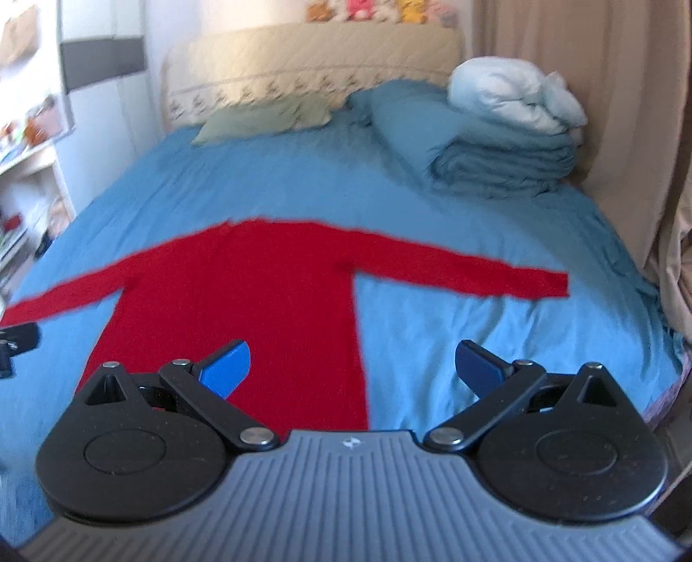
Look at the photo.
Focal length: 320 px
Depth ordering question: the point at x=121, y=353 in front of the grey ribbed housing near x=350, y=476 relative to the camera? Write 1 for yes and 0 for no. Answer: 0
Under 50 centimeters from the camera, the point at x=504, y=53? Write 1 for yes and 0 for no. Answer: 0
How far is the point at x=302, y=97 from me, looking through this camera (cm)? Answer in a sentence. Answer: The point at x=302, y=97 lies at roughly 152.4 centimeters from the camera.
